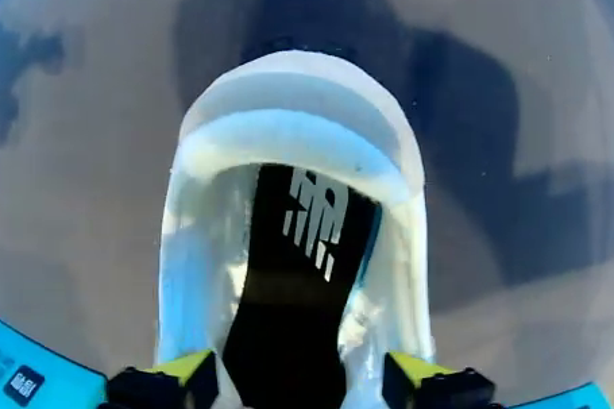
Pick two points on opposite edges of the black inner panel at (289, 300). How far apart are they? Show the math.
Actual size ≈ 5.2 cm
Endpoints: (242, 292), (343, 311)
Apparent size = √((343 − 242)² + (311 − 292)²) = 103 px
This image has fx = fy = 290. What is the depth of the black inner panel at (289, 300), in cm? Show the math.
Depth = focal length × actual size ÷ apparent size = 290 × 5.2 ÷ 103 = 14.6 cm
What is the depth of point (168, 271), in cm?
9.3
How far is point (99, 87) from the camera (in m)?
0.136
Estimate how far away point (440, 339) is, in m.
0.204
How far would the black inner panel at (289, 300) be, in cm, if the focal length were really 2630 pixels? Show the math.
Depth = focal length × actual size ÷ apparent size = 2630 × 5.2 ÷ 103 = 132.8 cm
